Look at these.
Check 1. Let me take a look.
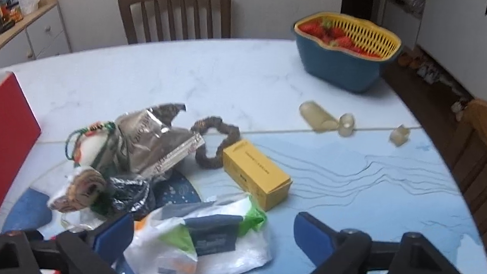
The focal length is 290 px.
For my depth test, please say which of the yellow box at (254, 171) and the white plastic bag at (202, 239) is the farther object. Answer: yellow box
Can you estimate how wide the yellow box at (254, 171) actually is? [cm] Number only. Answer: 4.1
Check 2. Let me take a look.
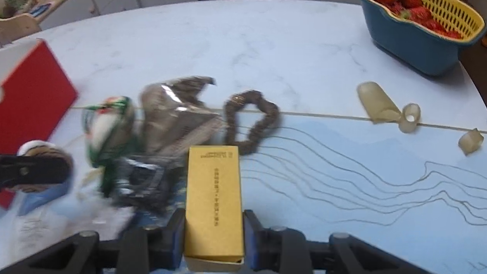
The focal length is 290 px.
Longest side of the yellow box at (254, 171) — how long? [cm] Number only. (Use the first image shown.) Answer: 7.7
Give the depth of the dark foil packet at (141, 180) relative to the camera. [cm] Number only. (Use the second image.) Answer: 24.5
